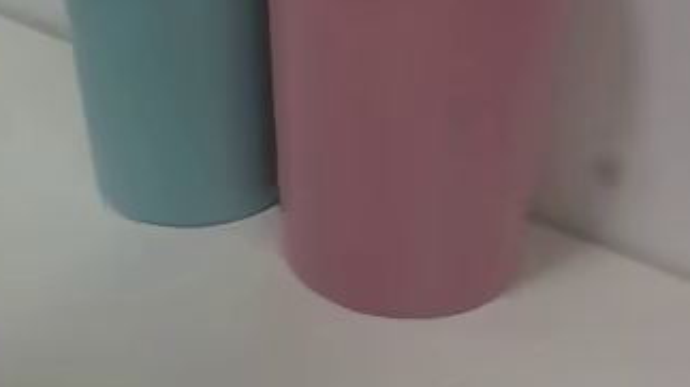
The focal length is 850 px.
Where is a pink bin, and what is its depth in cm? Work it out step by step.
Pixel: (413, 107)
Opposite edges: (274, 85), (547, 85)
Size in the image = 547 − 274 = 273 px
Actual size ≈ 14.3 cm
Depth = focal length × actual size / size in the image = 850 × 14.3 / 273 = 44.5 cm
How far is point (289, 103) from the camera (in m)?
0.461
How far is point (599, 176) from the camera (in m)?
0.515
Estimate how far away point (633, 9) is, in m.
0.460
